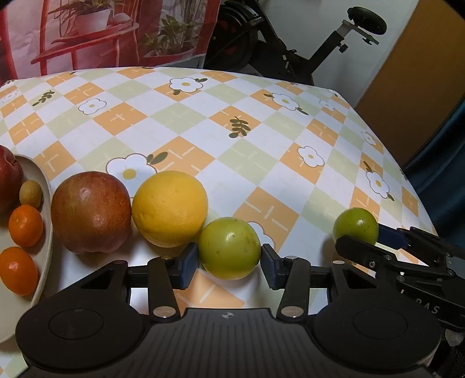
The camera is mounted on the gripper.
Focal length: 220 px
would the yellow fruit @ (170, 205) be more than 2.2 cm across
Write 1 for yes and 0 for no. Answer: 1
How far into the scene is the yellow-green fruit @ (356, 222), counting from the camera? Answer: 16.3 cm
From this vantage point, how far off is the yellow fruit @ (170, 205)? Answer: 13.8 cm
